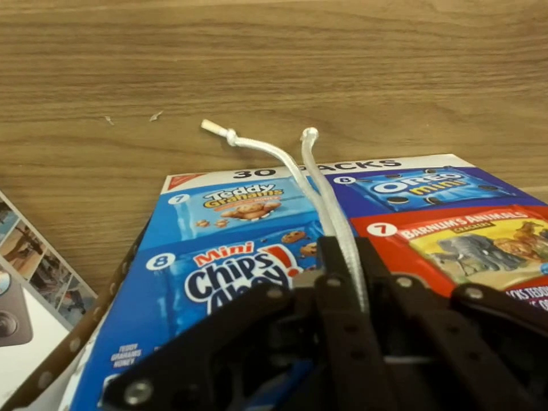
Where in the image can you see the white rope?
(334,213)

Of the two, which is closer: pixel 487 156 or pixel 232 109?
pixel 232 109

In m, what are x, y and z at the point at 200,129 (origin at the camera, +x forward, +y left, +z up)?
(0.323, 0.057, 0.059)

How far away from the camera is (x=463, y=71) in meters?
0.319

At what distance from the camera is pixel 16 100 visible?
0.999 ft

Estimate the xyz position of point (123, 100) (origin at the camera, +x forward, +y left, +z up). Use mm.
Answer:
(310, 112, 78)

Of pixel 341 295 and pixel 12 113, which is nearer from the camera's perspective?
pixel 341 295

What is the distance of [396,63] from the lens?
1.027 ft

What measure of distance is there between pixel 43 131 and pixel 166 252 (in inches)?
6.95

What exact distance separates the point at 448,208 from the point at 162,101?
21.1 cm

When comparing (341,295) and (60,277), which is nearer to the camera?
(341,295)

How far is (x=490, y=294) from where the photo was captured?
0.119 m

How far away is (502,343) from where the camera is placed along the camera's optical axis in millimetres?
114

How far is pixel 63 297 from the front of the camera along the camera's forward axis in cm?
34.2

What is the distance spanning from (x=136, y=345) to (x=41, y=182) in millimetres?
236

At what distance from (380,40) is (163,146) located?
0.593ft

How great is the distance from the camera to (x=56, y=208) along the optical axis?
13.49 inches

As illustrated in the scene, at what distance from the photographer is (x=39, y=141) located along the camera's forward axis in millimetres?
318
